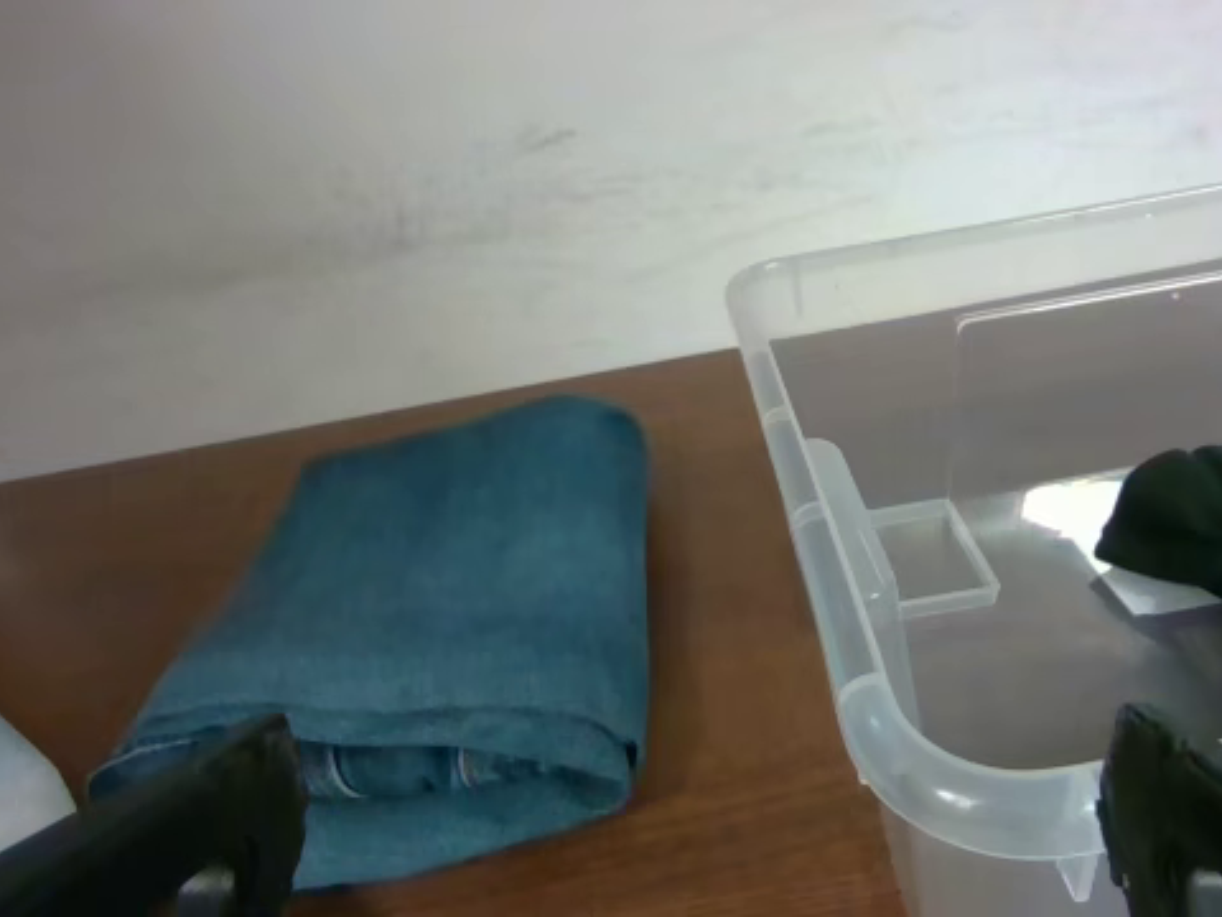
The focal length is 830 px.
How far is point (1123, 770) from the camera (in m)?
0.091
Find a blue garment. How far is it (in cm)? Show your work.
Location: (434, 622)
Edges: (133, 727), (643, 593)
Apparent size = sqrt((643 - 133)^2 + (727 - 593)^2) = 527 px
Actual size: about 19.1 cm
Depth = focal length * actual size / apparent size = 830 * 19.1 / 527 = 30.1 cm
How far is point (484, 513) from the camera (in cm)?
37.7
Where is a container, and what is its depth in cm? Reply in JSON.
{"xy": [989, 360], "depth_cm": 37.4}
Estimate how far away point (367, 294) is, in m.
0.591
